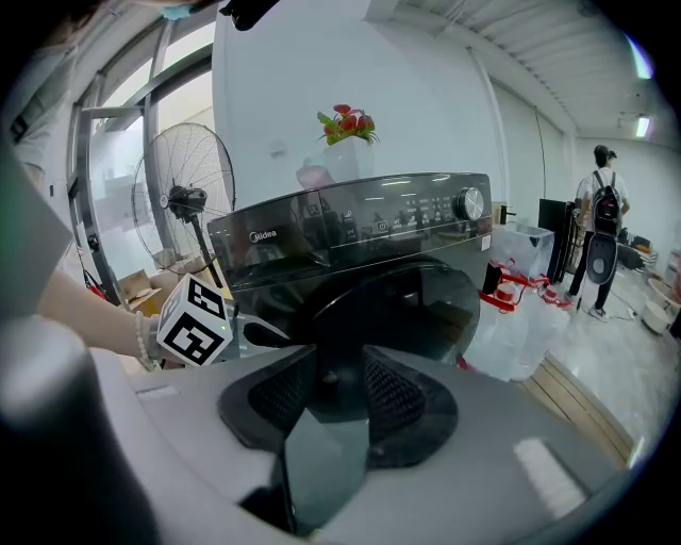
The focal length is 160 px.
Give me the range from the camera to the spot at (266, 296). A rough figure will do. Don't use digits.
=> twenty-eight centimetres
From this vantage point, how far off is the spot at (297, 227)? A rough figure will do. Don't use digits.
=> twenty-four centimetres
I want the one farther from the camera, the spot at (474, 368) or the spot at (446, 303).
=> the spot at (474, 368)
